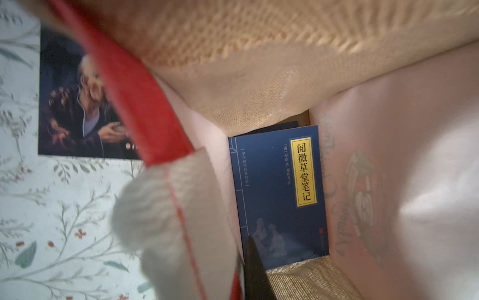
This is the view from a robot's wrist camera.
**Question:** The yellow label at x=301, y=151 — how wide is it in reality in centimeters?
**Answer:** 2.2

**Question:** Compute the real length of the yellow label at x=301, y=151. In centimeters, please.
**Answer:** 7.0

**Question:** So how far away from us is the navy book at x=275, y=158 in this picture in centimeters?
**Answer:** 18.3

